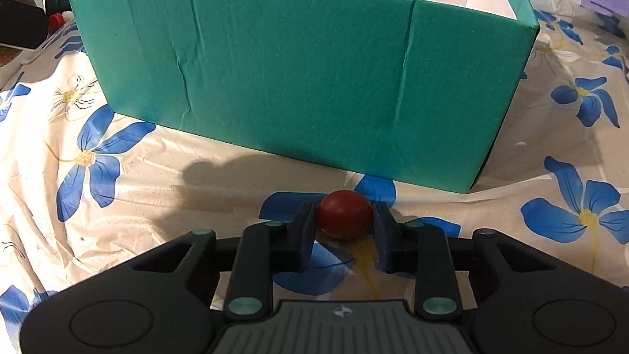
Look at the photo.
The camera is separated from the small red tomato at pixel <344, 215> by 13 cm.
A grasp on the small red tomato at pixel <344, 215> requires a jaw opening of about 2 cm.
From the small red tomato at pixel <344, 215> to the cloth at pixel <87, 187> it is 18 cm.
